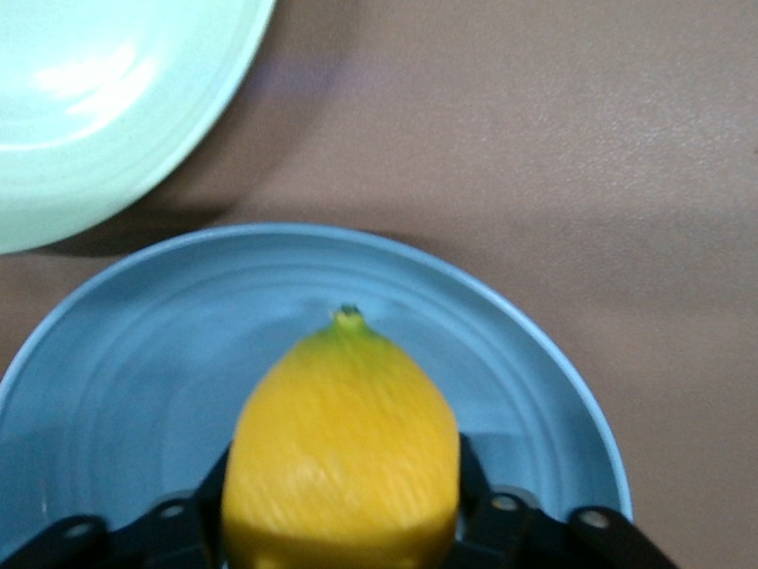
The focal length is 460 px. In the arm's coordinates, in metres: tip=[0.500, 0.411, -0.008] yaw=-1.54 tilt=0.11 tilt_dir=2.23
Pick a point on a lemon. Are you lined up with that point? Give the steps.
Lemon: pixel (340, 480)
Going straight down, the gripper lands at: (351, 453)
Error right in the picture ≈ 0.007 m, ignoring height (the point only appears left of the landing spot because of the viewpoint)
Error up in the picture ≈ 0.032 m, ignoring height (the point only appears below the landing spot because of the viewpoint)
Picture right, in the arm's axes = (cos(yaw), sin(yaw)) = (cos(-1.54), sin(-1.54)) = (0.031, -1.000)
Picture up, in the arm's axes = (-sin(yaw), cos(yaw)) = (1.000, 0.031)
Move = error right × picture right + error up × picture up = 0.007 × (0.031, -1.000) + 0.032 × (1.000, 0.031) = (0.032, -0.006) m
Target = tip + move = (0.500, 0.411) + (0.032, -0.006) = (0.532, 0.405) m
Distance to move = √(0.032² + (-0.006)²) = 0.033 m
Lined up (within 0.02 m)? 0.033 ≥ 0.02, so no
